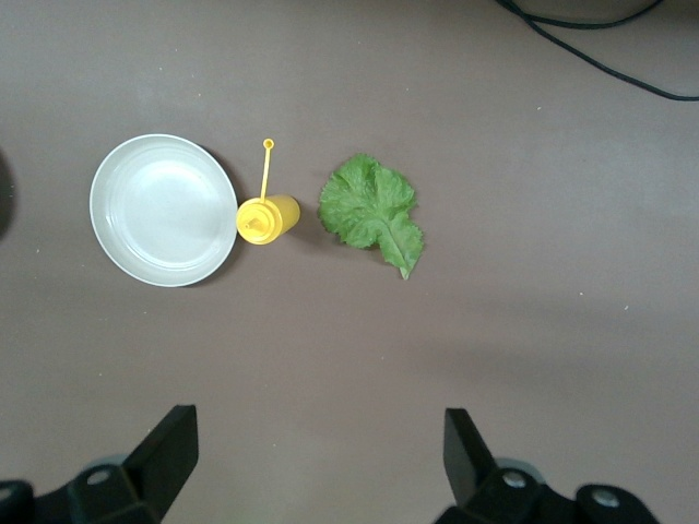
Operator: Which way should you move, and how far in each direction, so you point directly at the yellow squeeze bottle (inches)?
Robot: left by 2.8, up by 3.0
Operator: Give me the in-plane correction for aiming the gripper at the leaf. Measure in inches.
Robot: right by 1.4, up by 3.9
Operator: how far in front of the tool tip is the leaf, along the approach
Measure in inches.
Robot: 15.6
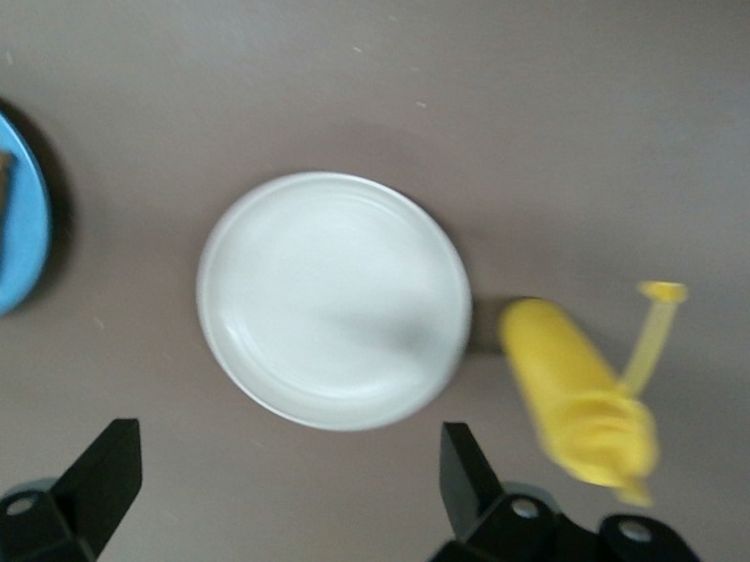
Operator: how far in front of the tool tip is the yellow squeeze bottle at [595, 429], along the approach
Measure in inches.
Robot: 2.6
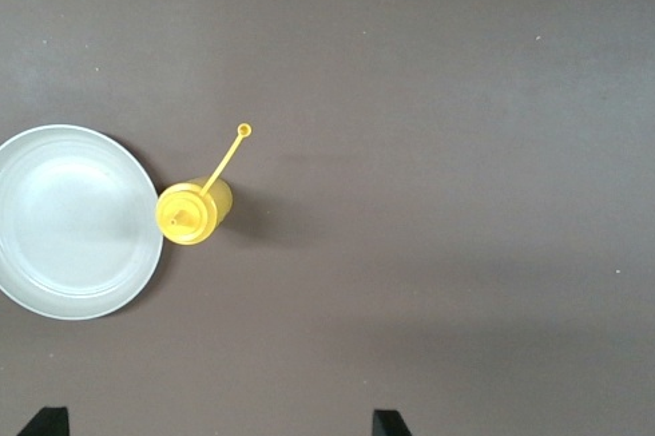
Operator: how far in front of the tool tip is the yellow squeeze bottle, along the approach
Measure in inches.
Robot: 8.9
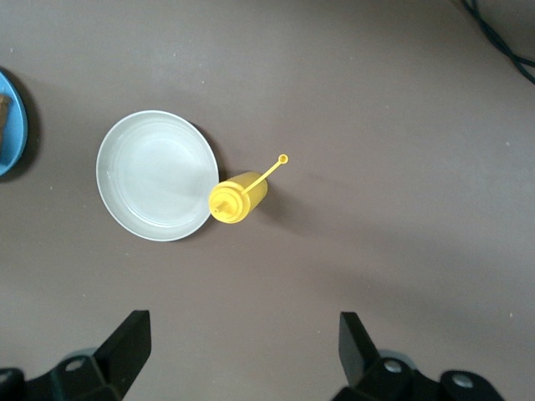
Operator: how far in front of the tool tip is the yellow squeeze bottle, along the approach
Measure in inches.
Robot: 7.5
